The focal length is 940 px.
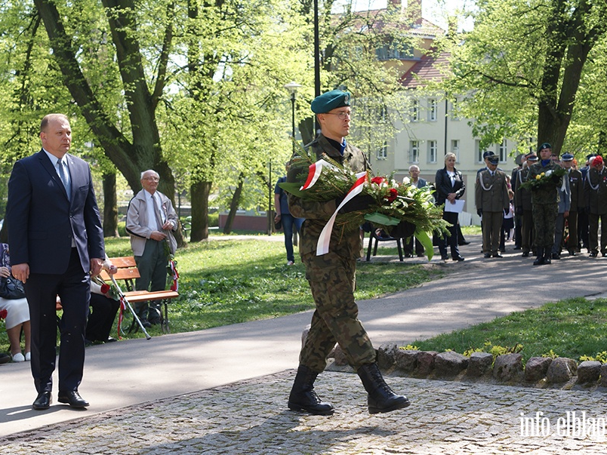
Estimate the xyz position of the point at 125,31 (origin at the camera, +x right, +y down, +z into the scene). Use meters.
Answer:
(-5.03, -5.56, 26.49)

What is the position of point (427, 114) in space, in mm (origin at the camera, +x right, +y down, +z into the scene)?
(9938, -9063, 74986)

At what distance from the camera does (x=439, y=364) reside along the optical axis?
7.85 metres

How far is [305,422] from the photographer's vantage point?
20.9 feet

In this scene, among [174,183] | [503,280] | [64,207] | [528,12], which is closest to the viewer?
[64,207]

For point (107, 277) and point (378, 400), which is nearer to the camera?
point (378, 400)

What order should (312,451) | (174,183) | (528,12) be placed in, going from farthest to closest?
(174,183) → (528,12) → (312,451)

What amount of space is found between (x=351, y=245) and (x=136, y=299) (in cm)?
536

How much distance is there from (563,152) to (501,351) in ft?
108

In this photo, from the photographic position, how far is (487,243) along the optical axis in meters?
20.2

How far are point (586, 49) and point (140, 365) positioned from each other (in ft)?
63.0

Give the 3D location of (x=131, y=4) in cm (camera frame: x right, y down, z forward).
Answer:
(-485, -629, 2641)

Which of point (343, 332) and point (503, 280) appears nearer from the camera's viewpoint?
point (343, 332)

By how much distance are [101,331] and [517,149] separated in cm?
3504

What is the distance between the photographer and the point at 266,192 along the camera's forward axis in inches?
1964

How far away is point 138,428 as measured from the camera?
6.34m

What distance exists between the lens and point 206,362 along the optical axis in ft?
29.6

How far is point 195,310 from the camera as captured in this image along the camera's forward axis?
1378cm

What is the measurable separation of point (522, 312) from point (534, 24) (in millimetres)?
15554

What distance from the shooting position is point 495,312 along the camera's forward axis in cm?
1169

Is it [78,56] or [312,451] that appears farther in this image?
[78,56]

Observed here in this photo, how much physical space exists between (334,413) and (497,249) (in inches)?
557

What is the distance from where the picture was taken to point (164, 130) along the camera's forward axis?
29.9 meters
